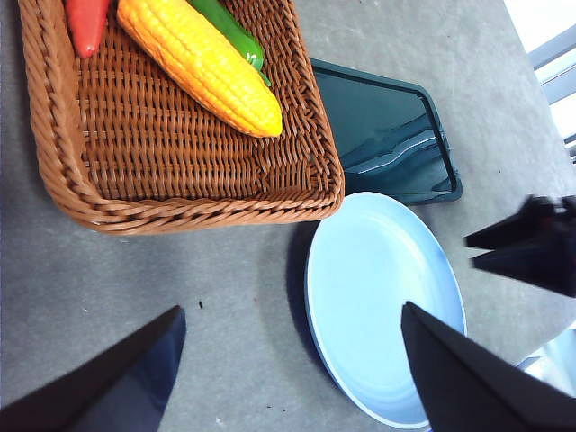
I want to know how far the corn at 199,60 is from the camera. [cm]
27.8

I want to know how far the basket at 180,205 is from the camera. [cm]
22.0

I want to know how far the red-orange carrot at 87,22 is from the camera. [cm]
25.9

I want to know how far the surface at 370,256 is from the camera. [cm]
39.1

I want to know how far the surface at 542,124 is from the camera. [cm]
84.0

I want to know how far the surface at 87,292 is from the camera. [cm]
23.8

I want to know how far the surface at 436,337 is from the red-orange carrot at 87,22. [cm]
27.6

